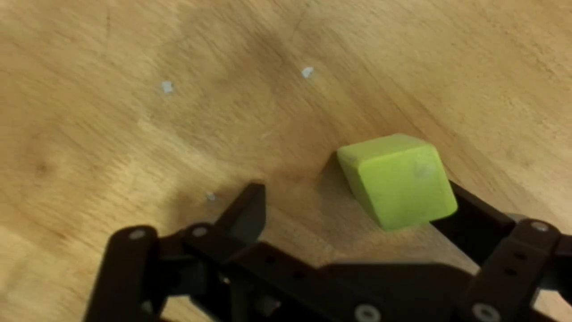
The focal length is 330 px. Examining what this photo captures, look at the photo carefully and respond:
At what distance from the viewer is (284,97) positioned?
5.75 inches

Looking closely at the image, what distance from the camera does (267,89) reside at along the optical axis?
0.145 m

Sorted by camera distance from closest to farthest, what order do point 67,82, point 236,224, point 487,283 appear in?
point 487,283 → point 236,224 → point 67,82

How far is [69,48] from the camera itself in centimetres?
13.6

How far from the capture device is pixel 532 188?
158 mm

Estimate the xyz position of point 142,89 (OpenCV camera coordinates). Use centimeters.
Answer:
(-6.3, -3.2, 14.3)

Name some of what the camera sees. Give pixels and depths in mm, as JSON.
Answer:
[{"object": "yellow block", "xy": [404, 188], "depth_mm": 120}]

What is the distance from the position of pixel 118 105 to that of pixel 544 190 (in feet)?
0.667

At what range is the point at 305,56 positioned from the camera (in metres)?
0.143

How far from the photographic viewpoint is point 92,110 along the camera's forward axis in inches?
5.66

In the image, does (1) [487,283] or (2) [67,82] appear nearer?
(1) [487,283]

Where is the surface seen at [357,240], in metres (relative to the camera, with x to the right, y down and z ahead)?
(0.034, 0.038, 0.160)

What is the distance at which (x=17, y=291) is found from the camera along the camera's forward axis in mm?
157

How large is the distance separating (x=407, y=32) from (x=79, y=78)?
0.143 m

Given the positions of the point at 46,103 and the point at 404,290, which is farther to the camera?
the point at 46,103

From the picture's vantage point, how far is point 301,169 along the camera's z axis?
15.3 cm

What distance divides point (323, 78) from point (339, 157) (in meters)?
0.036

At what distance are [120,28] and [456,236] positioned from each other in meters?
0.165
